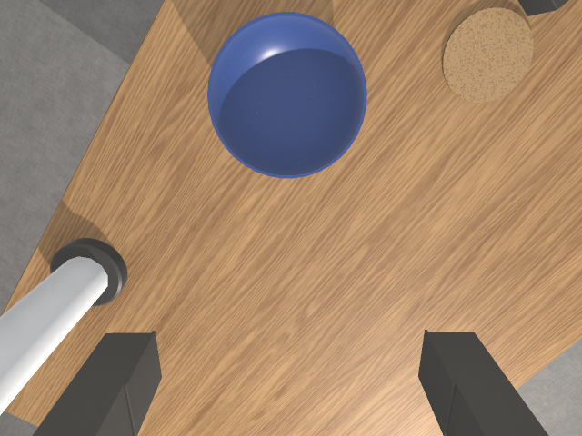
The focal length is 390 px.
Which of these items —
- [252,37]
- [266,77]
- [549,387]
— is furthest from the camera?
[549,387]

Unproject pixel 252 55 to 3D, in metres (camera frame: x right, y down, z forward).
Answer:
(-0.038, -0.161, 0.382)

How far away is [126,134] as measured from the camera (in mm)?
432

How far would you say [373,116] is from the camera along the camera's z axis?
417 millimetres

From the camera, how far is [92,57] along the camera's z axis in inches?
46.27

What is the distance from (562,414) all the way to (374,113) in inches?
74.66

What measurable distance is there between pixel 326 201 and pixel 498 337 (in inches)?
12.08

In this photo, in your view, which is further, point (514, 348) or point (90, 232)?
point (514, 348)

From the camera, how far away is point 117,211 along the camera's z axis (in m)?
0.467

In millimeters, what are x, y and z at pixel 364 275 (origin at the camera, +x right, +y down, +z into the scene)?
(93, 74, 490)

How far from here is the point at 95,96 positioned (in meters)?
1.218

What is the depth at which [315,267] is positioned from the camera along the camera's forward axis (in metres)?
0.488

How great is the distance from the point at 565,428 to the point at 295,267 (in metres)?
1.890

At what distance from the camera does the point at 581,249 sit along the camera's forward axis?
18.44 inches

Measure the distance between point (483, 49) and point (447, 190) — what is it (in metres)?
0.150

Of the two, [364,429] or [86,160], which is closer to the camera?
[86,160]

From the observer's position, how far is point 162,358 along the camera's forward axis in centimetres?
54.9

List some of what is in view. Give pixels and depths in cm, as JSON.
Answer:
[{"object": "coaster", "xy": [487, 54], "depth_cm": 38.8}, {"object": "bowl", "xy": [286, 94], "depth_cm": 40.8}]
